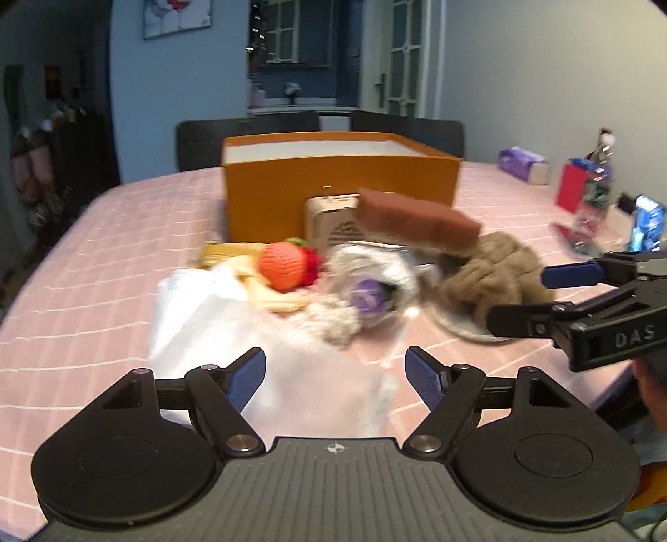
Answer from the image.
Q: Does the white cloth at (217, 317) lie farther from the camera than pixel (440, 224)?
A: no
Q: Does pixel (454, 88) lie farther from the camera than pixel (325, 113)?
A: no
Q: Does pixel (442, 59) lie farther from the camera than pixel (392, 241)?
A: yes
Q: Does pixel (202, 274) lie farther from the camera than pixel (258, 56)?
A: no
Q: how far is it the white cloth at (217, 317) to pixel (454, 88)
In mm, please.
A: 1376
